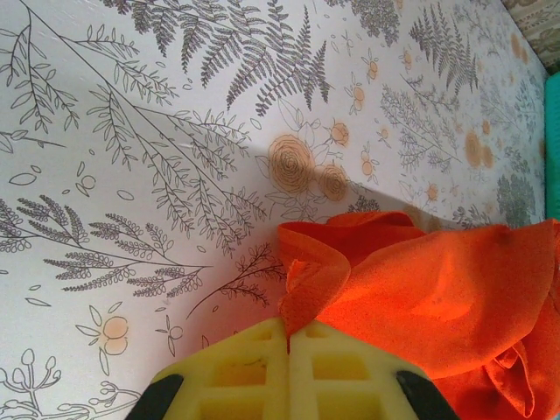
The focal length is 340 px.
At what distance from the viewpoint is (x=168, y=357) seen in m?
0.17

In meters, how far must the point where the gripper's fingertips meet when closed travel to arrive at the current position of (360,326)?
0.12

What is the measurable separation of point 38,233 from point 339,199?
18.4 cm

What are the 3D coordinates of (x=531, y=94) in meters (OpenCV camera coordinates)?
(0.421, -0.197, 0.571)

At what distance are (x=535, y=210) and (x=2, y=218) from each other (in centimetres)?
65.2

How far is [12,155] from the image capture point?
0.14m

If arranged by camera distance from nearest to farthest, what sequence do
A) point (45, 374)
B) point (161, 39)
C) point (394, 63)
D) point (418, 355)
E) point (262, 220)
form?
point (45, 374)
point (161, 39)
point (262, 220)
point (418, 355)
point (394, 63)

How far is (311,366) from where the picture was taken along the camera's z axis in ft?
0.22

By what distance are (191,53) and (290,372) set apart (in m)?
0.18

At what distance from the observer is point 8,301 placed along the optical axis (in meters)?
0.13

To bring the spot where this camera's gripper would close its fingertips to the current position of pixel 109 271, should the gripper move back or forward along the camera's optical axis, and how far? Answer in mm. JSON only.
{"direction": "forward", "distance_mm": 62}

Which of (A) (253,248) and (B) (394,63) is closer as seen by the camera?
(A) (253,248)

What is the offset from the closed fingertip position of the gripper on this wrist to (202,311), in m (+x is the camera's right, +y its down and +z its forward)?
(-0.045, 0.020, 0.088)

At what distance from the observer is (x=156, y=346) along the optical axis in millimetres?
166

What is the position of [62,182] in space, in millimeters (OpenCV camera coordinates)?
(-95, -12, 146)

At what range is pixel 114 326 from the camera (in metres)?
0.15

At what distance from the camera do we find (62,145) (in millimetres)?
147

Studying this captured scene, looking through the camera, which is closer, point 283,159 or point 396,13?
point 283,159

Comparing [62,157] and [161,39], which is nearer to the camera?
[62,157]

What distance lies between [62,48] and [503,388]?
0.43 meters

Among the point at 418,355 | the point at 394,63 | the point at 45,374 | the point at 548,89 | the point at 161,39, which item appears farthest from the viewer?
the point at 548,89

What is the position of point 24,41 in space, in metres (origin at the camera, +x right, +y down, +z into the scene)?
(-0.108, -0.071, 0.142)

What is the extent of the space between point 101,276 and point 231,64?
13.8 centimetres

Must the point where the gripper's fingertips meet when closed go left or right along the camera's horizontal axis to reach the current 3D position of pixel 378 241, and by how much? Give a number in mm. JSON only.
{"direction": "right", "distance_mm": 64}

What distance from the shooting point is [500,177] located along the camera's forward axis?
45.6 cm

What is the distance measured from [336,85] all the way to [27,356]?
24.6 cm

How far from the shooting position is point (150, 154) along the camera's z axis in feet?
0.56
